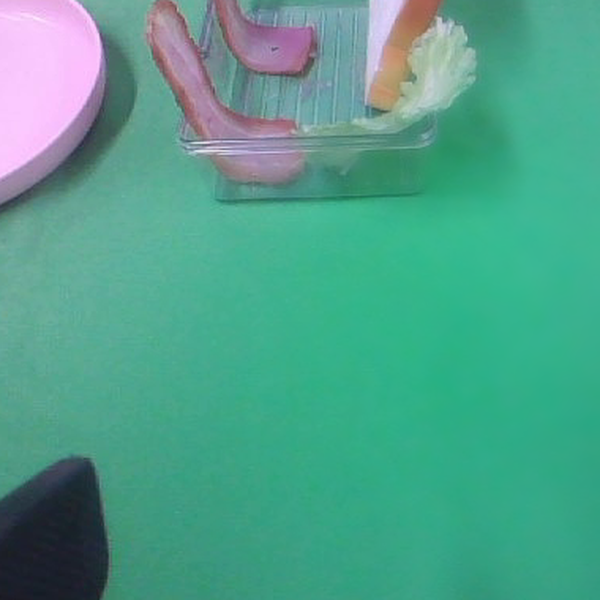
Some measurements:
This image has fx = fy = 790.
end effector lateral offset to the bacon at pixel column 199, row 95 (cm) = left 9
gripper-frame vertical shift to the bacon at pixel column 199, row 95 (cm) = up 2
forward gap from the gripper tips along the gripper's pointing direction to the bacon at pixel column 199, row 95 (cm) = 33
